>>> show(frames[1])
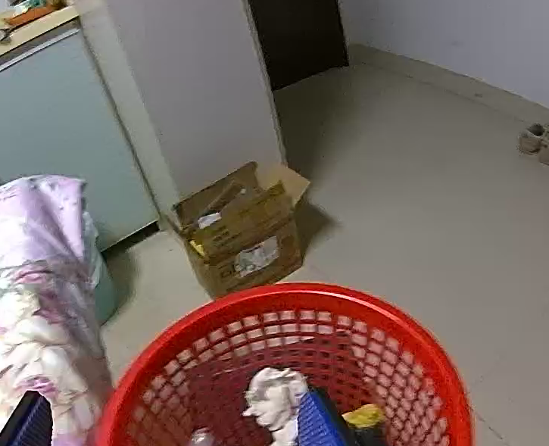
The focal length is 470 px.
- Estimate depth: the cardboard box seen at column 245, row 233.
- approximately 110.4 cm
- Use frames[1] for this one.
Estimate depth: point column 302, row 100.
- approximately 209.2 cm
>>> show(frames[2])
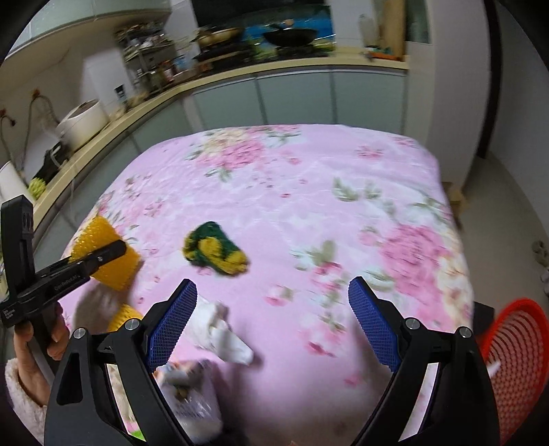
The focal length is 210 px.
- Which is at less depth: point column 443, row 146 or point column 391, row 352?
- point column 391, row 352
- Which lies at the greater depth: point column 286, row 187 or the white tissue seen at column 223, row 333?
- point column 286, row 187
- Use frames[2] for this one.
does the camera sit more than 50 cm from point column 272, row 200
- no
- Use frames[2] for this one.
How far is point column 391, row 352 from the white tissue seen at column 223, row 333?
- approximately 11.7 cm
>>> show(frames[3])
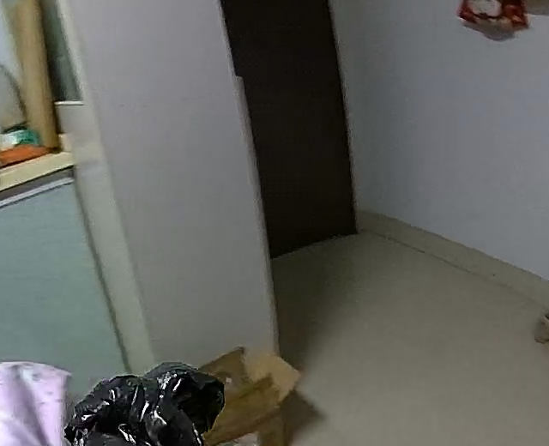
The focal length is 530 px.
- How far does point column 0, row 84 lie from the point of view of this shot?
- approximately 143.7 cm
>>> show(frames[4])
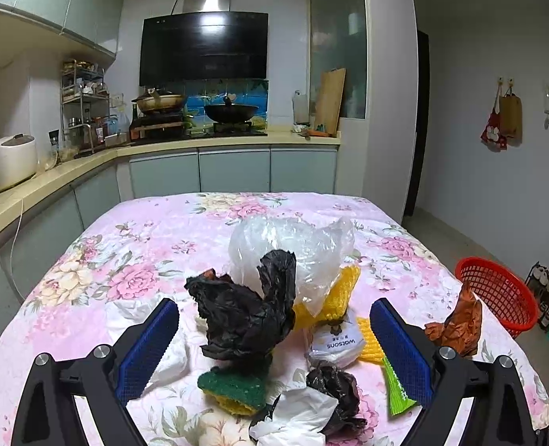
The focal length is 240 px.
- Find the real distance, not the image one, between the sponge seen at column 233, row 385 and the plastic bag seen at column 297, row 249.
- approximately 10.8 cm
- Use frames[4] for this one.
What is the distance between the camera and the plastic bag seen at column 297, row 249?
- approximately 17.6 cm
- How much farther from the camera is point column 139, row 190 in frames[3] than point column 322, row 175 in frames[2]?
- 75.3 cm
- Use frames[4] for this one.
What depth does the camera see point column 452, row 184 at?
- approximately 184.9 cm
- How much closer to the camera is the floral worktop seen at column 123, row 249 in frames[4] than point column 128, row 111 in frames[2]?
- 50.0 cm
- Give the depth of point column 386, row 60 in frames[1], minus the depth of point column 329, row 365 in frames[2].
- 208.3 cm
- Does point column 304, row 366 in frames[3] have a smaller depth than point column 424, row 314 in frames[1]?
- no
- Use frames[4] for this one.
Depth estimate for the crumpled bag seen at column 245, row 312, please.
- approximately 13.6 cm
